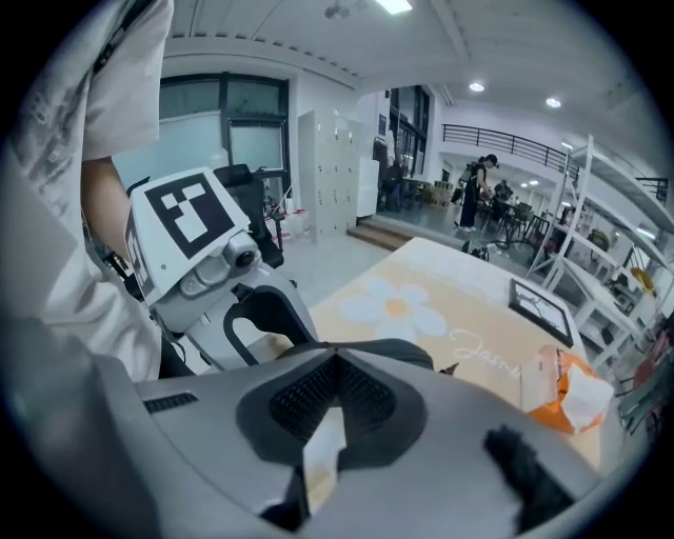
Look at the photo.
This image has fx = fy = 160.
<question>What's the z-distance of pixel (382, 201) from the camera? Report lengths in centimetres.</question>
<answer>311.7</answer>
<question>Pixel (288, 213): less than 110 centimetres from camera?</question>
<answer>Nope</answer>
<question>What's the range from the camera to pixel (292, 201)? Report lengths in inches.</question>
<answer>86.3</answer>
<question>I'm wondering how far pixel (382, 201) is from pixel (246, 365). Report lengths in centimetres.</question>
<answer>350.2</answer>
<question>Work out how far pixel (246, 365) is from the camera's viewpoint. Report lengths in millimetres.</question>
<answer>97</answer>
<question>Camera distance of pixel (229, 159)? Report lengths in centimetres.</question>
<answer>149.0</answer>
